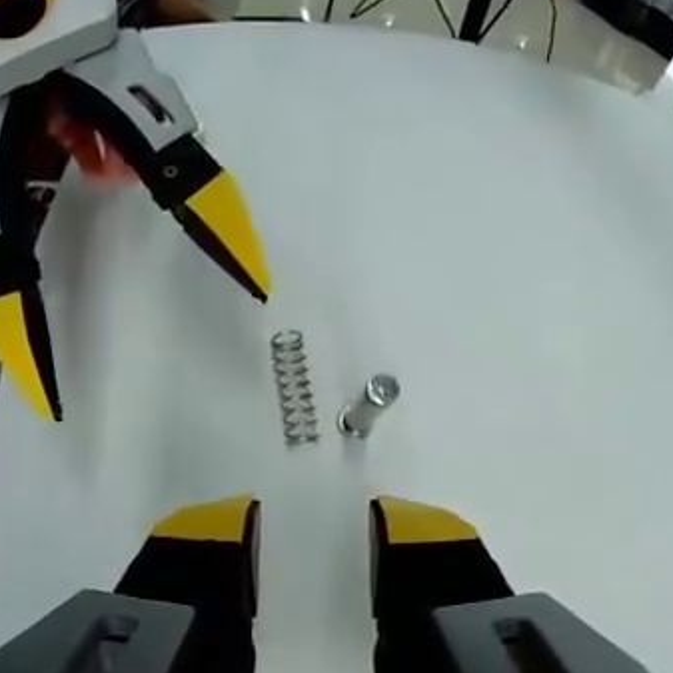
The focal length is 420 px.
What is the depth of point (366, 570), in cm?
16.1
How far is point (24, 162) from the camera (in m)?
0.140
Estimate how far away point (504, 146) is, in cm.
29.1
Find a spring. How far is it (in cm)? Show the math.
Position in the image: (290, 366)
Endpoints: (284, 332), (303, 443)
Size in pixels = sqrt((303 - 284)^2 + (443 - 332)^2) = 113 px
True size: about 5.4 cm
Distance = focal length * true size / size in pixels = 420 * 5.4 / 113 = 20.1 cm
